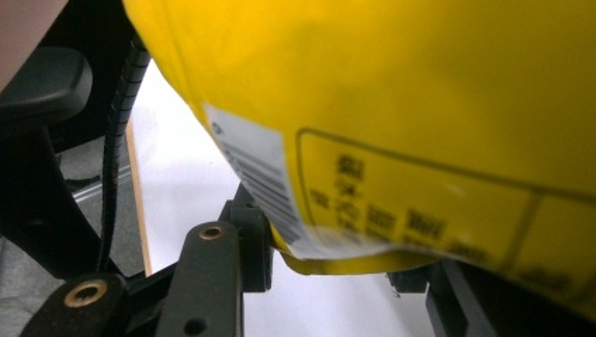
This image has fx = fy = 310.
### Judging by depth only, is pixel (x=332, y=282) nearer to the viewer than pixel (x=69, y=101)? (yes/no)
yes

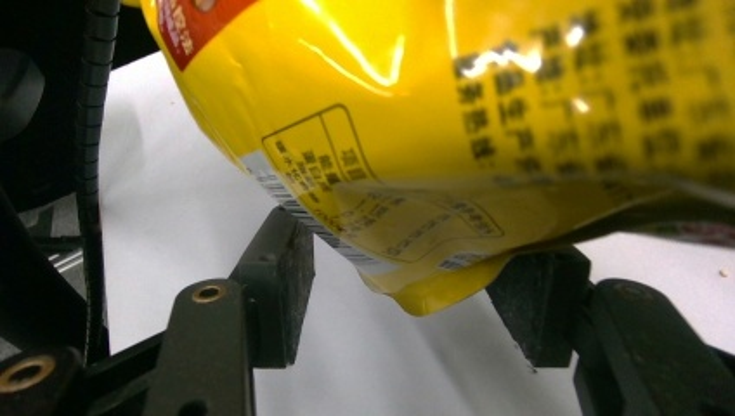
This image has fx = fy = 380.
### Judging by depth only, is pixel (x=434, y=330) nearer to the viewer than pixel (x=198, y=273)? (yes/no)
yes

